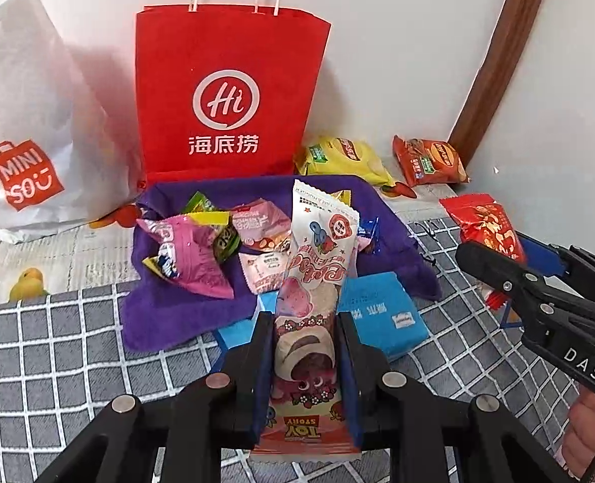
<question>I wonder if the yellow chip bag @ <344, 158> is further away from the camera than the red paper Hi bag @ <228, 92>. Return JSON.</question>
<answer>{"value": true}</answer>
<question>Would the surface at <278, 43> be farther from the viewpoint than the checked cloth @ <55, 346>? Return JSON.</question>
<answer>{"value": true}</answer>
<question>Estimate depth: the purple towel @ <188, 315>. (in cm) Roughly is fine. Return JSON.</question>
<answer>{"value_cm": 27}</answer>
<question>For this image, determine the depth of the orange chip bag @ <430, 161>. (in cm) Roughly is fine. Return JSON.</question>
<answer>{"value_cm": 60}</answer>
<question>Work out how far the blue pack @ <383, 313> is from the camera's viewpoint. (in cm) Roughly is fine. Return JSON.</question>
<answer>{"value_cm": 29}</answer>
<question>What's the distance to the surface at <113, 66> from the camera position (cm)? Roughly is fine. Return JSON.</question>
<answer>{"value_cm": 33}</answer>
